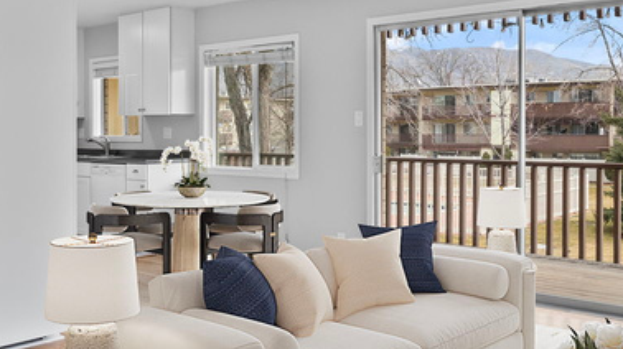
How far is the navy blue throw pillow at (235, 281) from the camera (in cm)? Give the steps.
Edge pixels: (216, 250), (276, 325)
True size ≈ 35.9 cm
Apparent size = √((276 − 216)² + (325 − 250)²) = 96 px
Focal length ≈ 760 px
Depth = focal length × true size / apparent size = 760 × 35.9 / 96 = 284.2 cm
